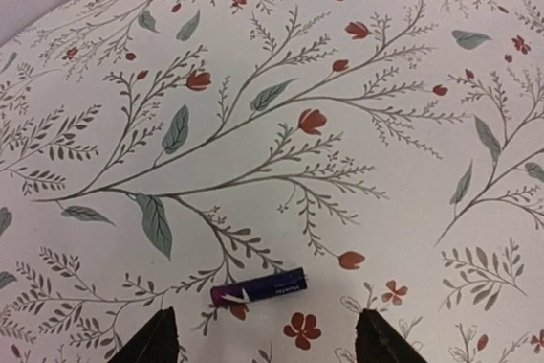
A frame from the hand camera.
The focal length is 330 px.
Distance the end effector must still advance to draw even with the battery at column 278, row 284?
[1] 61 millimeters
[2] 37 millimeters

2

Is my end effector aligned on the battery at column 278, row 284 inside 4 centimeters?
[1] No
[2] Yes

2

